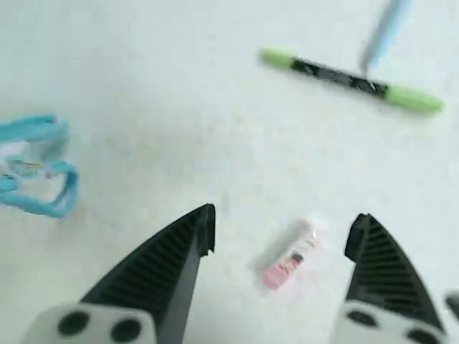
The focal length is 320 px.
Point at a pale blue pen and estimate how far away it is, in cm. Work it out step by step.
Position in the image: (396, 12)
Edge pixels: (377, 30), (392, 38)
Apparent span = sqrt((392 - 377)^2 + (38 - 30)^2) = 17 px
Actual span: about 1.4 cm
Distance = focal length * actual span / apparent span = 320 * 1.4 / 17 = 26.4 cm
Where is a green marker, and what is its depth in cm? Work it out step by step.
Position in the image: (405, 97)
Edge pixels: (262, 56), (442, 108)
Apparent span = sqrt((442 - 262)^2 + (108 - 56)^2) = 187 px
Actual span: about 14.5 cm
Distance = focal length * actual span / apparent span = 320 * 14.5 / 187 = 24.8 cm
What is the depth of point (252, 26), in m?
0.284
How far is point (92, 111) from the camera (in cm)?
30.5
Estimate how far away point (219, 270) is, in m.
0.269
